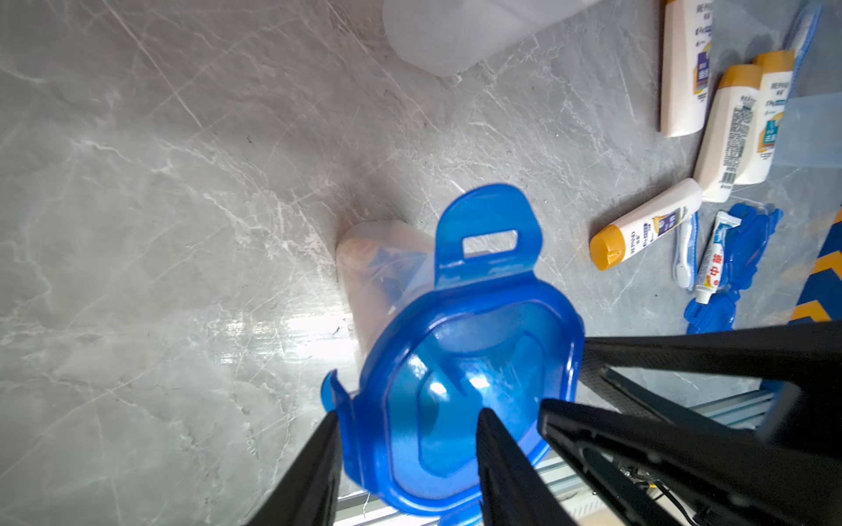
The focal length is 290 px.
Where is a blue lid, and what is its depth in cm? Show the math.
Location: (483, 344)
Endpoints: (378, 495), (534, 276)
Span in pixels = sqrt((534 - 378)^2 + (495 - 276)^2) = 269 px
True span ≈ 7.7 cm
Depth = focal length * true span / span in pixels = 290 * 7.7 / 269 = 8.3 cm
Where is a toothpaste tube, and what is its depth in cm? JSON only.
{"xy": [726, 222], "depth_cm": 35.2}
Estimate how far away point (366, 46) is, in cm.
18.6
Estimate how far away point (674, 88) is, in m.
0.256
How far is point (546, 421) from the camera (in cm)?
9.7
